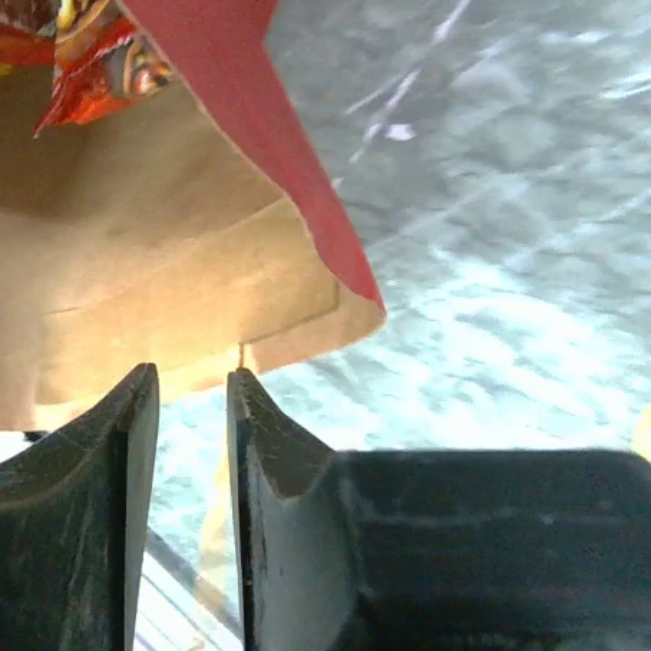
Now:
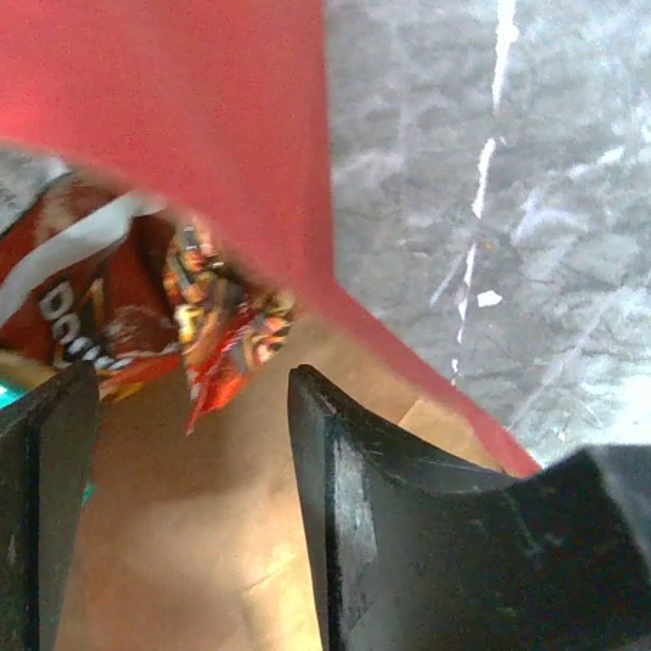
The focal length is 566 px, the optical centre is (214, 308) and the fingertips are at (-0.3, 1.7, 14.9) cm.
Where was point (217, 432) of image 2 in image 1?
[77, 156]
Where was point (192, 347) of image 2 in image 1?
[67, 37]
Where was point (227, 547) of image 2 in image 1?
[45, 269]
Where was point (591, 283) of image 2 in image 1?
[493, 157]
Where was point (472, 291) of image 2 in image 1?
[389, 118]
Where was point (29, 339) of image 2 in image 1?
out of view
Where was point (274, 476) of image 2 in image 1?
[117, 221]
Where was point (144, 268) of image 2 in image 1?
out of view
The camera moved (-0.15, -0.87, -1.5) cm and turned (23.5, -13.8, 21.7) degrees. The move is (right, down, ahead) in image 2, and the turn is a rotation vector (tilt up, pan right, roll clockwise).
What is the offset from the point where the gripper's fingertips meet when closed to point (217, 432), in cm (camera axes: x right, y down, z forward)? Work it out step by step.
In image 1: (77, 156)
Lens distortion: small
Corrected for the turn = (77, 156) rotated by (-23.5, 13.8, -21.7) degrees = (214, 423)
Disparity in y = 423 - 432 = -9 px, too small to triangulate
Depth ≈ 26.5 cm
Right of the camera = (x - centre x) · depth / focal length = (217 - 214) · 26.5 / 566 = 0.1 cm
Down from the camera = (y - centre y) · depth / focal length = (432 - 308) · 26.5 / 566 = 5.8 cm
From the fingertips = (right, down, depth) - fingertips = (0.1, 5.8, 26.5) - (-0.3, 1.7, 14.9) = (0.4, 4.1, 11.6) cm
Between the fingers? no
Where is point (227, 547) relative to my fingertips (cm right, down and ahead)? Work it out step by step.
In image 1: (45, 269)
Lens distortion: small
Corrected for the turn = (45, 269) rotated by (-23.5, 13.8, -21.7) degrees = (220, 544)
Disparity in x = 220 - 227 = -7 px, too small to triangulate
Depth ≈ 25.5 cm
Right of the camera = (x - centre x) · depth / focal length = (227 - 214) · 25.5 / 566 = 0.6 cm
Down from the camera = (y - centre y) · depth / focal length = (547 - 308) · 25.5 / 566 = 10.8 cm
From the fingertips = (right, down, depth) - fingertips = (0.6, 10.8, 25.5) - (-0.3, 1.7, 14.9) = (0.9, 9.1, 10.6) cm
Between the fingers? no
